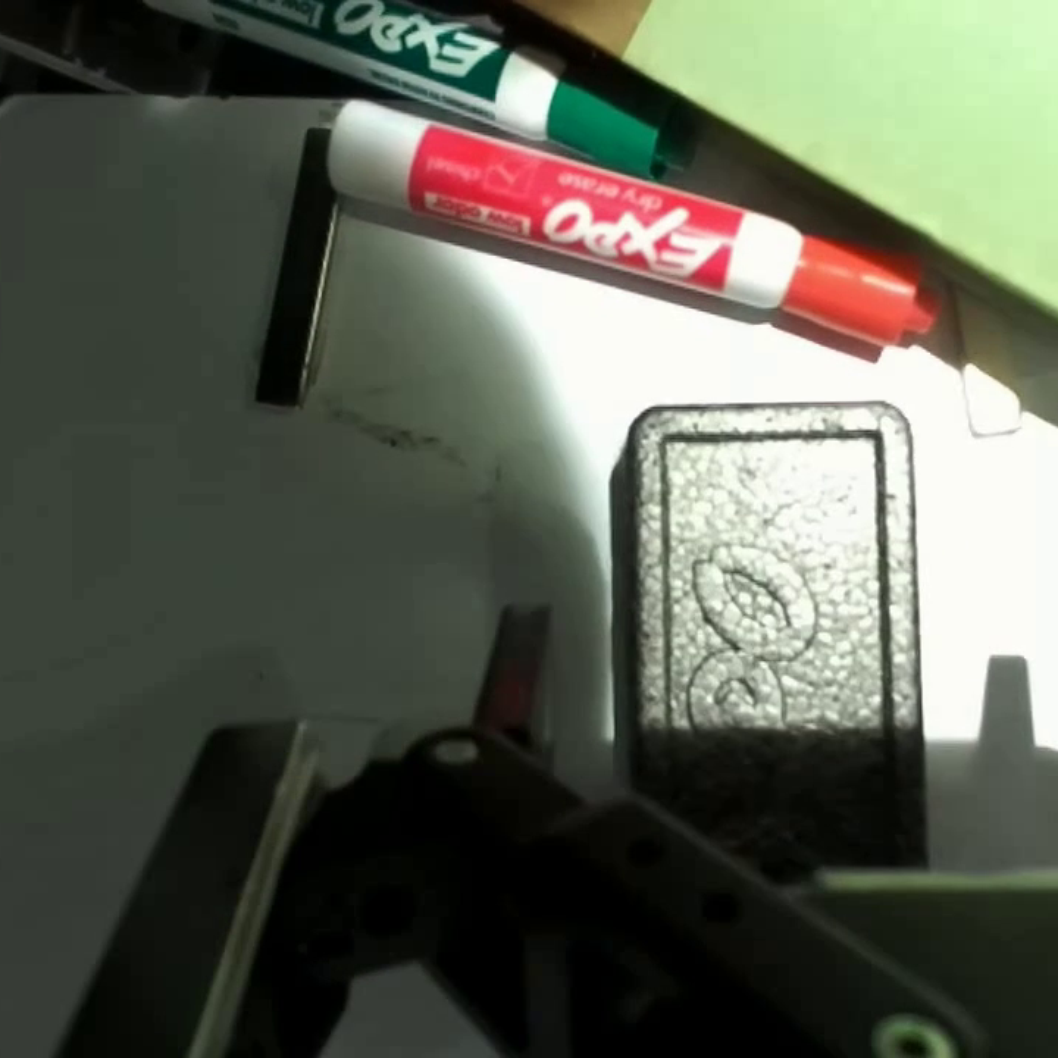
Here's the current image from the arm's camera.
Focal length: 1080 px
What is the distance between the camera and the white tabletop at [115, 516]? Answer: Close to 231 millimetres.
Measure the red marker at [601, 212] for me, longest side. Answer: close to 119 millimetres
Is the light green book or the dark strip the nearer one? Answer: The light green book sits closer.
What would you say the width of the red marker at [601, 212] is? Answer: Close to 17 millimetres.
distance from camera to the green marker at [425, 65]? Answer: It's roughly 204 millimetres from the lens.
